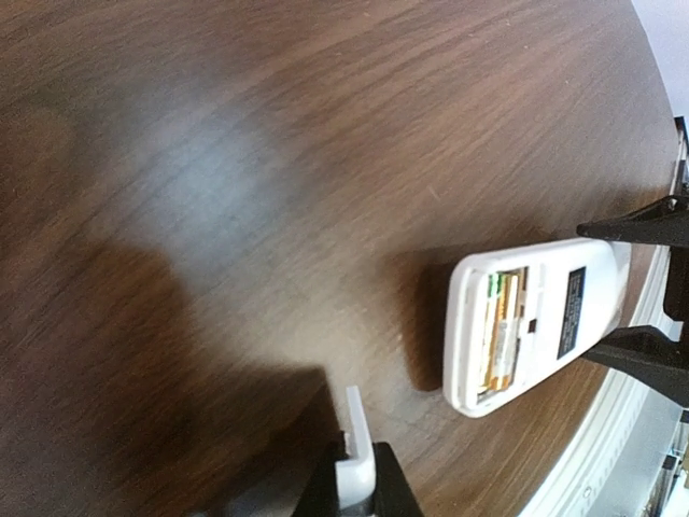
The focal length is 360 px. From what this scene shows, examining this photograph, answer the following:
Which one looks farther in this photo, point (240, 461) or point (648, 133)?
point (648, 133)

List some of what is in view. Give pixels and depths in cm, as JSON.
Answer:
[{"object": "small white battery cover", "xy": [357, 447], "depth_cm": 7.7}, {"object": "remote", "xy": [538, 335], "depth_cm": 11.9}]

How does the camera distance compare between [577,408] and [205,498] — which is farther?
[577,408]

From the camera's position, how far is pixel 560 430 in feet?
0.59

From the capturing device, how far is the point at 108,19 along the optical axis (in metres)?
0.07

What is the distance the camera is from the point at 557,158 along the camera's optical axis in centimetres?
16.5

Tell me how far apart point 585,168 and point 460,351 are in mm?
157

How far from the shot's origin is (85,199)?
0.228 ft

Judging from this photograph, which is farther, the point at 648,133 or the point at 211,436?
the point at 648,133

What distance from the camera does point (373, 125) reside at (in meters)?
0.11

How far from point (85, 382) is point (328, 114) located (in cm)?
9.9

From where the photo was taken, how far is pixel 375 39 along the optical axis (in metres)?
0.11

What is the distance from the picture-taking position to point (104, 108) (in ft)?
0.23

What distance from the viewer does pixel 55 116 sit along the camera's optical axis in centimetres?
6.3

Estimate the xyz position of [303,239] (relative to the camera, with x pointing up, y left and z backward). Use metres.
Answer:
(0.008, 0.014, -0.098)

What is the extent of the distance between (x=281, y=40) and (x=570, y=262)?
4.98 inches

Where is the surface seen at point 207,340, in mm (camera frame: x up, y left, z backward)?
(-18, 37, -86)

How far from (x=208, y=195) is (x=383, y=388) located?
0.08 m
